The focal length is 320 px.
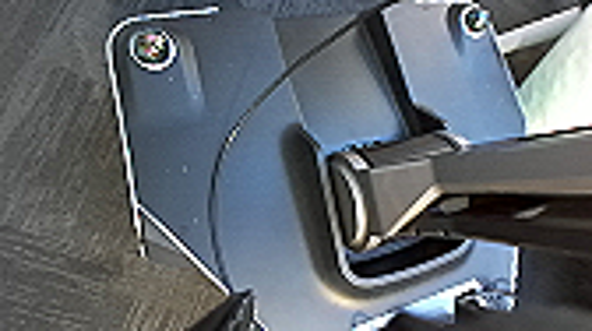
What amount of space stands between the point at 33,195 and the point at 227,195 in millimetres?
423

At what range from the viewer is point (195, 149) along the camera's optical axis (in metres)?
0.403

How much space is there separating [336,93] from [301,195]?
174 mm

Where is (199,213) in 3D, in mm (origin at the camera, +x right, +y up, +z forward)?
(-116, -48, 394)

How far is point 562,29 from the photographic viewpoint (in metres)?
1.066

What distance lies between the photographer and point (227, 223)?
40.0cm

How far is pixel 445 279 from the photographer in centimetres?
46.2

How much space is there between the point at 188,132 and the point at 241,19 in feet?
0.586

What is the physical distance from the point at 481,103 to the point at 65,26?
74.9 centimetres

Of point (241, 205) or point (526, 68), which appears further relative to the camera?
point (526, 68)

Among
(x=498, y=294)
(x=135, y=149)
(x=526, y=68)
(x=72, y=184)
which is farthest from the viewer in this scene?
(x=526, y=68)

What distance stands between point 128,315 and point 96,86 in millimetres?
452

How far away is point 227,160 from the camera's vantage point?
41.0cm

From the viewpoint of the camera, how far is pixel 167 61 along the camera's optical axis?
15.95 inches

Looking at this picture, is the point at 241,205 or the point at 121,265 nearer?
the point at 241,205

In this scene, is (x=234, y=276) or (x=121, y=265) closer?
(x=234, y=276)

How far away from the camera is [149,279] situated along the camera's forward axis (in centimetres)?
63.4

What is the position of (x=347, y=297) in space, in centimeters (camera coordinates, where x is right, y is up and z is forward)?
(7.3, -16.4, 42.0)

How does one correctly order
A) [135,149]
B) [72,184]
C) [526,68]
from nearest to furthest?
[135,149] < [72,184] < [526,68]

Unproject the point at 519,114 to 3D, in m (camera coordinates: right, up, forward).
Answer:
(0.385, 0.101, 0.531)

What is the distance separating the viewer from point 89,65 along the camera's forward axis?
1.953 ft

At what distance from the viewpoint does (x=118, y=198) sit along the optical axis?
0.613 meters

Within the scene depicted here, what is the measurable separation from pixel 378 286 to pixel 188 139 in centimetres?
32.3
